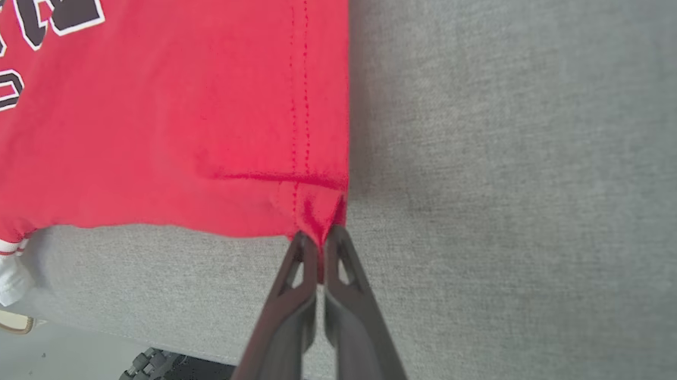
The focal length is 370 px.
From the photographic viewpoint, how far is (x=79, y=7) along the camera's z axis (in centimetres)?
16.8

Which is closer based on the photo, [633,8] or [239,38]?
[633,8]

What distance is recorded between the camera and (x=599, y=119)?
10.6cm

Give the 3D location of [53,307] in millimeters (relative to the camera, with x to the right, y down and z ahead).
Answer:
(-203, 84, 249)

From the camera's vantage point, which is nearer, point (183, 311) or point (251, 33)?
point (251, 33)

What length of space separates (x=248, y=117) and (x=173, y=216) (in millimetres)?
60

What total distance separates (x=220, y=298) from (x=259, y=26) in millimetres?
125

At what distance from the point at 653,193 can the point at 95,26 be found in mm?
219

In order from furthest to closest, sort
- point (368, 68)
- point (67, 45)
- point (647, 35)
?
point (67, 45)
point (368, 68)
point (647, 35)

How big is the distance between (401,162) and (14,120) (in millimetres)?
206

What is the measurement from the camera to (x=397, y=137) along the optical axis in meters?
0.129

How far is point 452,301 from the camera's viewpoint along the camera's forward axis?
5.13 inches

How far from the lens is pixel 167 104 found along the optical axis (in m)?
0.151

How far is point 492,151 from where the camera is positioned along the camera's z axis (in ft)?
0.388

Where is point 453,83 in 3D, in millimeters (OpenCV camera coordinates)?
(36, -33, 120)

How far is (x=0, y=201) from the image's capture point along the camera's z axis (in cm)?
19.7

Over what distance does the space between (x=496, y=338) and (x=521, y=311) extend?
0.013m

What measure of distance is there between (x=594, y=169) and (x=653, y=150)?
0.046 feet

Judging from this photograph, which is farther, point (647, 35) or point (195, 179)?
point (195, 179)

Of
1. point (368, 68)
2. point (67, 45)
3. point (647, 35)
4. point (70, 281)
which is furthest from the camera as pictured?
point (70, 281)

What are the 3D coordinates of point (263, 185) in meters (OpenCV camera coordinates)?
(-0.027, -0.001, 0.134)

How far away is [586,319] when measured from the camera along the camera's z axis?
0.114m

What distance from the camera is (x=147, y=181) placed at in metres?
0.162
